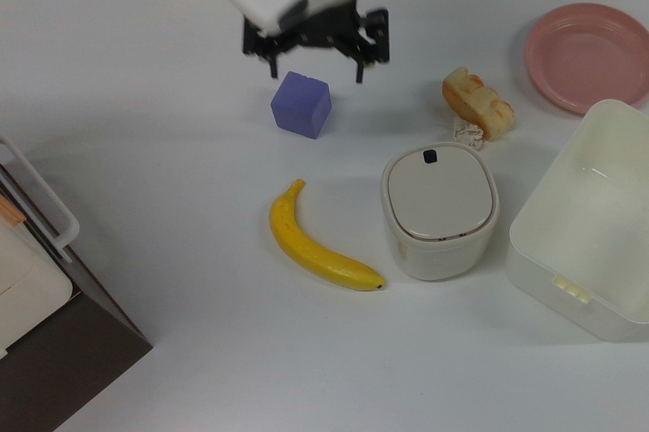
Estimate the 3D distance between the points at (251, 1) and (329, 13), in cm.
8.4
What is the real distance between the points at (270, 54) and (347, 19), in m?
0.111
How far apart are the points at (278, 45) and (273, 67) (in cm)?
4.5
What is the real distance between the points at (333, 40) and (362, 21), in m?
0.034
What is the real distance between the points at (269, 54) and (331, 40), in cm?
7.5
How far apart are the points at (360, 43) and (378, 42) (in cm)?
4.0
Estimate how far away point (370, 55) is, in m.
0.719
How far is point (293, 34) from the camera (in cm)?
67.0
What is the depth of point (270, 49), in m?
0.696
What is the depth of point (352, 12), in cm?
63.7
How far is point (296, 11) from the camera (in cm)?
56.7
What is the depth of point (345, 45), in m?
0.686
